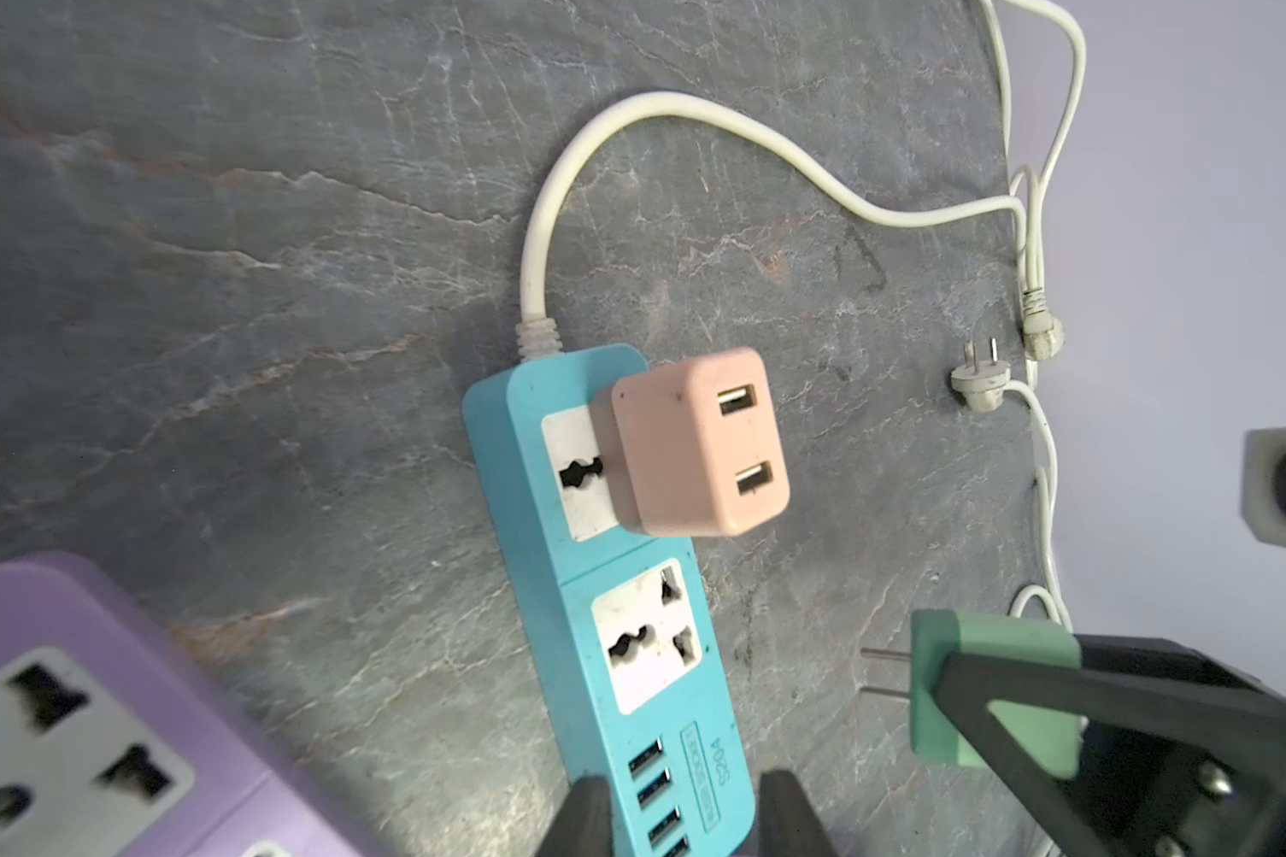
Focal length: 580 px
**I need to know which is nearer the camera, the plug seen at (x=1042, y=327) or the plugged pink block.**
The plugged pink block, by the look of it.

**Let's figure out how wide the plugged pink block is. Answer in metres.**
Close to 0.049 m.

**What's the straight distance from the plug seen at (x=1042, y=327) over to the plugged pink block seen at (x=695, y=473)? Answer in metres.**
Roughly 0.426 m.

